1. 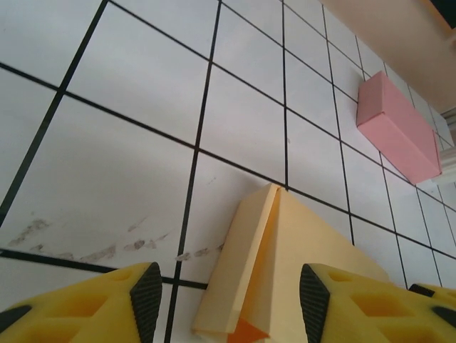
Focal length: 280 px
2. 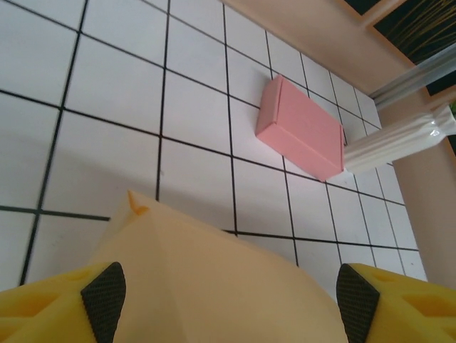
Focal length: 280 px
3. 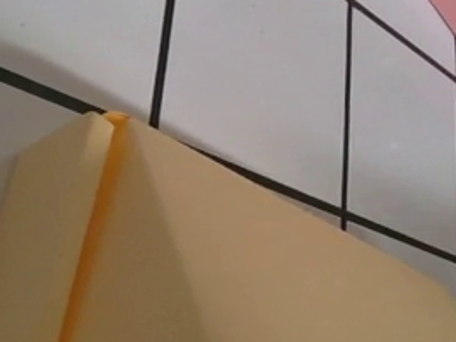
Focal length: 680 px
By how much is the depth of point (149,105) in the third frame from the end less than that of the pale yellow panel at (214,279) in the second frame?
5.3 cm
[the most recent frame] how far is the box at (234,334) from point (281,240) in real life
About 5.3 cm
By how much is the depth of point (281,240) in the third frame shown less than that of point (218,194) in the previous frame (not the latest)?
17.4 cm
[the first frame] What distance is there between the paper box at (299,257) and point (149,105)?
About 15.2 cm
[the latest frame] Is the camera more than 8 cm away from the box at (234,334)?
Yes
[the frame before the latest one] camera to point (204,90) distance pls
About 38.5 cm
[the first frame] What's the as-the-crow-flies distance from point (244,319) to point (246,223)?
About 6.3 cm
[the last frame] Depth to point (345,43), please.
About 29.8 cm
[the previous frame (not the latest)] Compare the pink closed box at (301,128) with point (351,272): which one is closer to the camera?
Point (351,272)
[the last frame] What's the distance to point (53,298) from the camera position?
About 13.4 cm
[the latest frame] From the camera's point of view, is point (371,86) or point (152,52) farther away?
Point (371,86)
